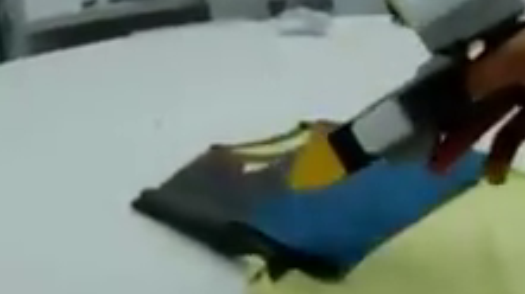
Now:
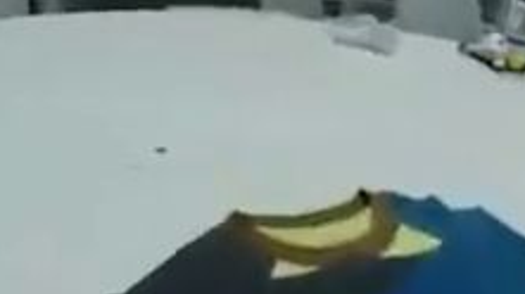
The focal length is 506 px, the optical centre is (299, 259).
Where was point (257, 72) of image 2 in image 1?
[218, 66]
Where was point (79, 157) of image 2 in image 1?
[102, 135]
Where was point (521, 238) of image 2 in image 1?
hidden
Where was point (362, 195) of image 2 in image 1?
[302, 125]
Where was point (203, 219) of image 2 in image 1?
[197, 152]
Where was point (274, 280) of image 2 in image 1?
[249, 172]
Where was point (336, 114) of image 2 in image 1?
[283, 84]
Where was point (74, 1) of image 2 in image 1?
[40, 48]
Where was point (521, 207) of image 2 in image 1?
hidden
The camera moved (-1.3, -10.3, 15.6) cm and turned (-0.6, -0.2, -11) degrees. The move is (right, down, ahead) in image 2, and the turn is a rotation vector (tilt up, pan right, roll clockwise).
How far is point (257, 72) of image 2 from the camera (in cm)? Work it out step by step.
Same point in image 1: (218, 66)
Lens distortion: too large to triangulate
Depth ≈ 64.2 cm
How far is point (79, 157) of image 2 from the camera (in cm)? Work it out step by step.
Same point in image 1: (102, 135)
Lens distortion: too large to triangulate
Depth ≈ 37.1 cm
